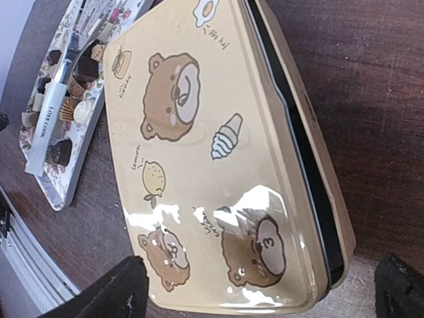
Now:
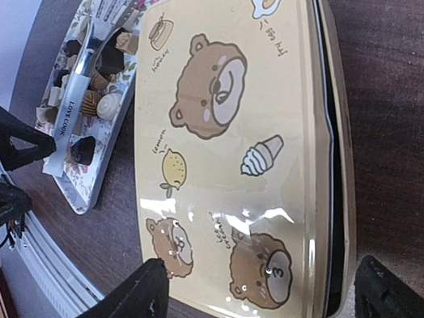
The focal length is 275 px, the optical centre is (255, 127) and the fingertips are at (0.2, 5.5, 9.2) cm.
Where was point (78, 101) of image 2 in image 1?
[56, 106]
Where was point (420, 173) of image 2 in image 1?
[350, 171]
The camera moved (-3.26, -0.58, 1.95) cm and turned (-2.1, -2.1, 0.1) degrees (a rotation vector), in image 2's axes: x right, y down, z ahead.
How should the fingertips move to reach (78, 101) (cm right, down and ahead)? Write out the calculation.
Same point in image 1: (56, 106)
Lens distortion: too large to triangulate
Estimated depth: about 23.7 cm
Right of the camera: about -17.9 cm
Down from the camera: about -2.7 cm
From the fingertips = (right, down, depth) - fingertips = (-17.9, -2.7, 23.7) - (0.2, 5.5, 9.2) = (-18.1, -8.2, 14.5) cm
Between the fingers? no
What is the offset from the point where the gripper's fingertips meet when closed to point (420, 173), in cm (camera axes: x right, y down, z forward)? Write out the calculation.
Same point in image 1: (350, 171)
Lens distortion: too large to triangulate
Estimated depth: about 13.9 cm
Right of the camera: about 9.6 cm
Down from the camera: about 2.7 cm
From the fingertips = (right, down, depth) - fingertips = (9.6, 2.7, 13.9) - (0.2, 5.5, 9.2) = (9.4, -2.8, 4.7) cm
Between the fingers? no
